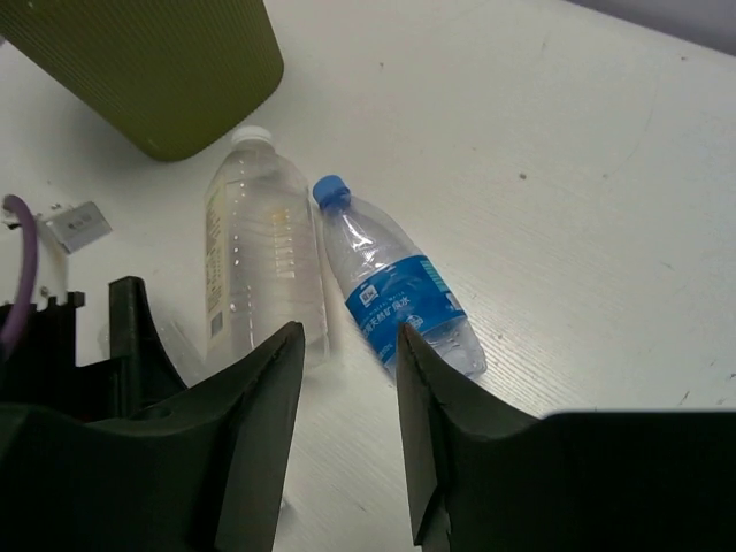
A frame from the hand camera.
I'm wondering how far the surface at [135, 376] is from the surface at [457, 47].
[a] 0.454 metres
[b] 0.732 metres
[a]
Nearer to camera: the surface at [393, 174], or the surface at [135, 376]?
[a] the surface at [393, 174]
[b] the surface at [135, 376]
[b]
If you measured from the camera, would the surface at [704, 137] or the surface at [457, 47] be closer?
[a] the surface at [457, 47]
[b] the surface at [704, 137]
[b]
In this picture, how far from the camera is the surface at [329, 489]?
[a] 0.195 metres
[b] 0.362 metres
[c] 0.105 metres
[b]
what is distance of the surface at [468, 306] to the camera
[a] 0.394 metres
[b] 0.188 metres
[a]
